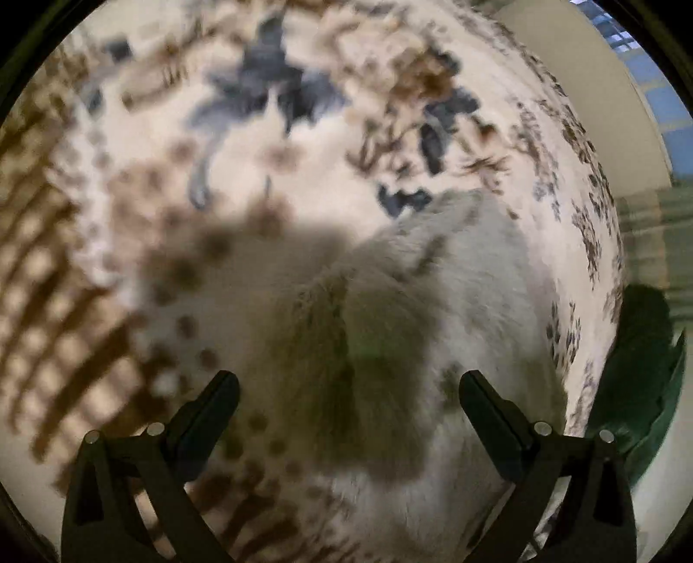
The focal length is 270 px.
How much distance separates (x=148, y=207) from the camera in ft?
0.293

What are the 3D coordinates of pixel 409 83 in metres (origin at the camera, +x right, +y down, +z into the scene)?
(0.049, -0.173, 0.164)

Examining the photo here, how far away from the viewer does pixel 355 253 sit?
5.41 inches

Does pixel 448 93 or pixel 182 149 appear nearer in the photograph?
pixel 182 149

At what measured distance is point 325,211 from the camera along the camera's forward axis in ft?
0.421

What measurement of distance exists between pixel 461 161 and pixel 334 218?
5.26 inches

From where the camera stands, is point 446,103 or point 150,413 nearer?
point 150,413

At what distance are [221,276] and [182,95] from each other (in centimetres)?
11.1

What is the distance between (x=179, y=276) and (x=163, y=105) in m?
0.099

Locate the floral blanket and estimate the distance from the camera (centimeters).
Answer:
(268, 182), 11.5 centimeters

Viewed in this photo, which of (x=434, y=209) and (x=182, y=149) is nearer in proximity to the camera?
(x=182, y=149)

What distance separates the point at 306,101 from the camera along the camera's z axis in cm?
12.5

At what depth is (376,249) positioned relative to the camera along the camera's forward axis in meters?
0.143

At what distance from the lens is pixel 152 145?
0.291 feet

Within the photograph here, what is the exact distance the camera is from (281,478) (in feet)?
0.351

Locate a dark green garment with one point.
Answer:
[637, 373]

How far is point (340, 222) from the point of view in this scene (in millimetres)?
132

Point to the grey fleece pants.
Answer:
(432, 312)

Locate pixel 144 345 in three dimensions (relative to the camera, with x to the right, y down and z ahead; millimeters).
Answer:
(-87, 22, 86)

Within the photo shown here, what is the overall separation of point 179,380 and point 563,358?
426 millimetres
